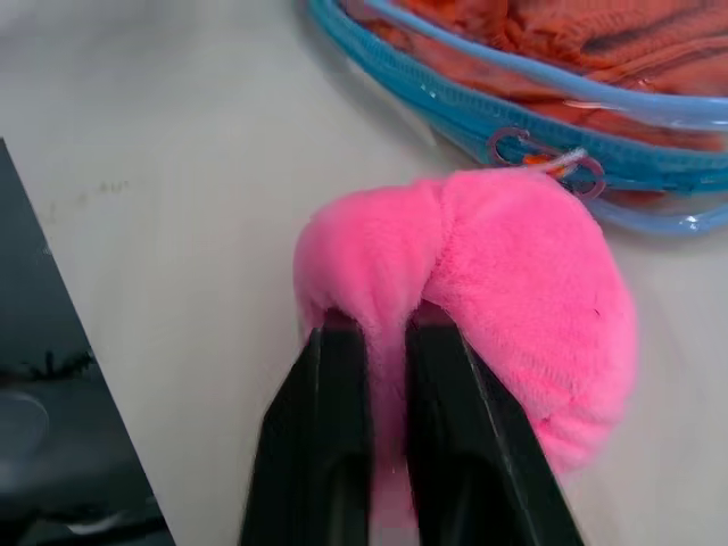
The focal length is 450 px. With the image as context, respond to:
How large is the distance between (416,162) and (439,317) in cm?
11.7

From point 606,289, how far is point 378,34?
0.146 meters

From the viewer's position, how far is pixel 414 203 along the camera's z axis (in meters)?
0.099

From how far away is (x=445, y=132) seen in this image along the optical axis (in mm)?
181

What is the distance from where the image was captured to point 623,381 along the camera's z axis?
0.297 ft

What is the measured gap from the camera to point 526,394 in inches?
3.46

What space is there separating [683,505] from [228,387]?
14.1 centimetres

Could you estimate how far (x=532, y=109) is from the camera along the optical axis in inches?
5.91

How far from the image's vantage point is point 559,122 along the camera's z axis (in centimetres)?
14.1

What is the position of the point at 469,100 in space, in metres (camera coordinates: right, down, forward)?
(0.040, -0.061, 0.160)

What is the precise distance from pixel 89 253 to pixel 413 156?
0.499 feet

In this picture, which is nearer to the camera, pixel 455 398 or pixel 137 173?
pixel 455 398

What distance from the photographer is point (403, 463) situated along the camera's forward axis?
0.079 metres

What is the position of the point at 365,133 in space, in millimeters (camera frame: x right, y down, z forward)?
(4, -63, 206)

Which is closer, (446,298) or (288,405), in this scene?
(288,405)

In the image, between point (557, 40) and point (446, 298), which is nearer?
point (446, 298)

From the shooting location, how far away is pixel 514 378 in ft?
0.290
